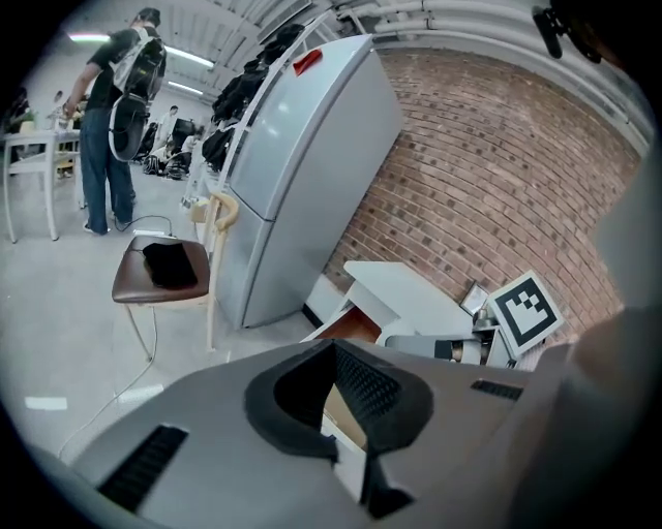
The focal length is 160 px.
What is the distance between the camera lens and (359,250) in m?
0.97

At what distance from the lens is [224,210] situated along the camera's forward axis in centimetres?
74.1

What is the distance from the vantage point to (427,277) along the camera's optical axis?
0.74 m

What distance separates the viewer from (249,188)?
57.3cm

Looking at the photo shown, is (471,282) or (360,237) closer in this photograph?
(471,282)

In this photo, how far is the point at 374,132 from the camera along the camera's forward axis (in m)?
0.60

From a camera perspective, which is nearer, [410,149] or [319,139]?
[319,139]

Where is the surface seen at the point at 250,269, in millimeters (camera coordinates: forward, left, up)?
(617, 339, -20)

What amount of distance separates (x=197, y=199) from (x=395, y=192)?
1.69m

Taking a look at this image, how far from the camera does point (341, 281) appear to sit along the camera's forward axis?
1052 mm

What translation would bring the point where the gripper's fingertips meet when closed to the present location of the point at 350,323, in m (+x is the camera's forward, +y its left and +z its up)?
(0.393, -0.055, -0.147)

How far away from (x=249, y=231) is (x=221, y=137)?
65.1cm

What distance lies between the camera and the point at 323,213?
2.364 ft

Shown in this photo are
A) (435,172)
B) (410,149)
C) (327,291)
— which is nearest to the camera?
(435,172)

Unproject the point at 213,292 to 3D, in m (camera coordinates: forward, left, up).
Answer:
(0.468, 0.412, -0.100)

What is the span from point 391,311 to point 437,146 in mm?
956

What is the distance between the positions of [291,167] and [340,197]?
12.95 inches

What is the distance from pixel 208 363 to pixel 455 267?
129.9cm

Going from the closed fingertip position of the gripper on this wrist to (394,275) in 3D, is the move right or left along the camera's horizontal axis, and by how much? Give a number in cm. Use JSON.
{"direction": "right", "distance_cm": 20.6}

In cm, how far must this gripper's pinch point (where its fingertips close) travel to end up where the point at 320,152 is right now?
60.7

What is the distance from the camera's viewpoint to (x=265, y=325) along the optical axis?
0.93m

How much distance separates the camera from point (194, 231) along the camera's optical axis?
1.31m

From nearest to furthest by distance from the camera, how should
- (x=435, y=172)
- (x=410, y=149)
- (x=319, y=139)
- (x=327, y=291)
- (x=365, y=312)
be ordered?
(x=365, y=312) < (x=319, y=139) < (x=435, y=172) < (x=410, y=149) < (x=327, y=291)

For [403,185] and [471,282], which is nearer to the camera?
[471,282]

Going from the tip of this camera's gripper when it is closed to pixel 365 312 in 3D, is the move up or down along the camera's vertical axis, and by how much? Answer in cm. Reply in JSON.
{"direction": "down", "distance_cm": 6.6}

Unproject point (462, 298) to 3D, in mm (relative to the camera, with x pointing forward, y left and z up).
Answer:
(634, -654, -168)

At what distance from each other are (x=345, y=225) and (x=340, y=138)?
1.607ft
